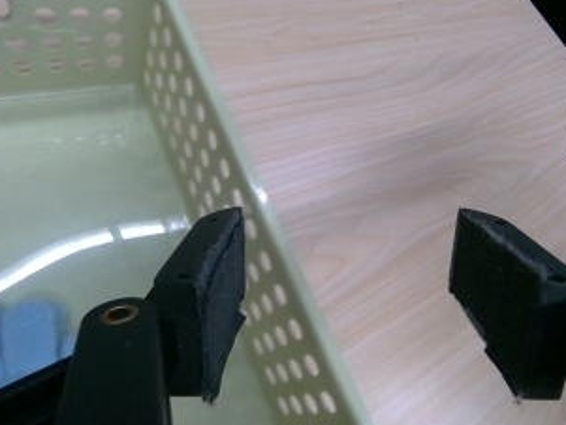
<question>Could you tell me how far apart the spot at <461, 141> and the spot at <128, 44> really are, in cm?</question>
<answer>27.2 cm.</answer>
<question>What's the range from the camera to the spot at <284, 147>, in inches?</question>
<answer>11.3 in.</answer>
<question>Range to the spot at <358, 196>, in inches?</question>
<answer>11.4 in.</answer>
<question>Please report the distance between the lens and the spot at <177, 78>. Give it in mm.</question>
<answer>204 mm.</answer>
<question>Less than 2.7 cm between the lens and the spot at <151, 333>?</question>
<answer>No.</answer>
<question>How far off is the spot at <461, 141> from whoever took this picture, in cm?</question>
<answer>35.0 cm.</answer>
